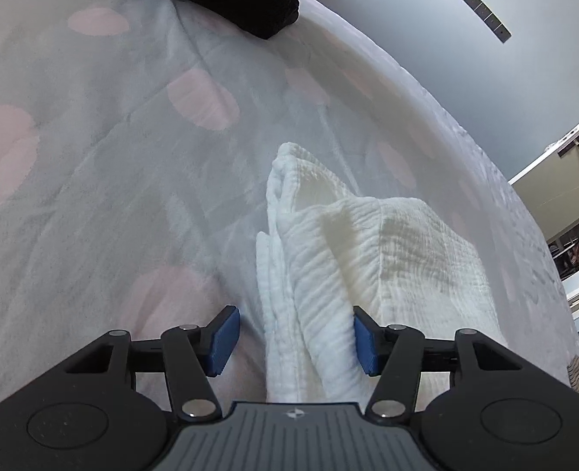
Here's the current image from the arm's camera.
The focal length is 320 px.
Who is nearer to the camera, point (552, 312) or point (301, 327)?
point (301, 327)
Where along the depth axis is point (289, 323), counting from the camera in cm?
14.2 cm
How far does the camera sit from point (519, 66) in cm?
138.4 cm
